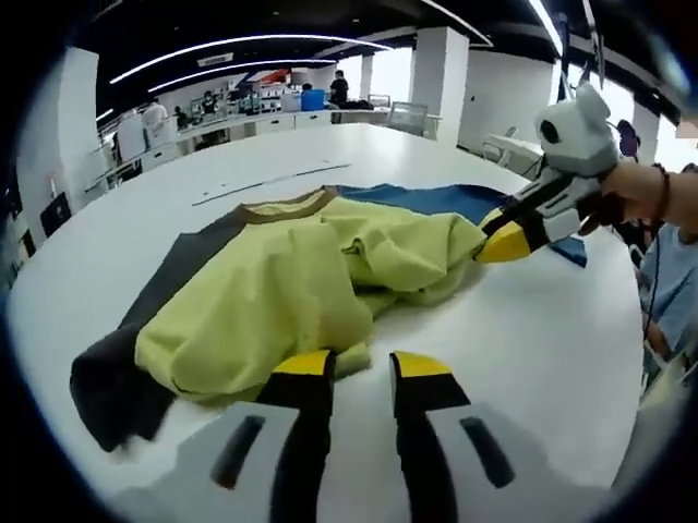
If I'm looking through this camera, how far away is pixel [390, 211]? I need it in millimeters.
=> Roughly 255mm from the viewpoint.
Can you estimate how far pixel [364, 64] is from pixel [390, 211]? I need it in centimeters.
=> It's about 662.6cm.
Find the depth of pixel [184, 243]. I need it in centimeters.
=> 20.8cm from the camera.
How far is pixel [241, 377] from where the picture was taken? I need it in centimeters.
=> The camera is 9.7cm from pixel [241, 377].
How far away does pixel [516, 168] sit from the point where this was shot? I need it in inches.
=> Estimated at 72.9in.
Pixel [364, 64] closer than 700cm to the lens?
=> yes
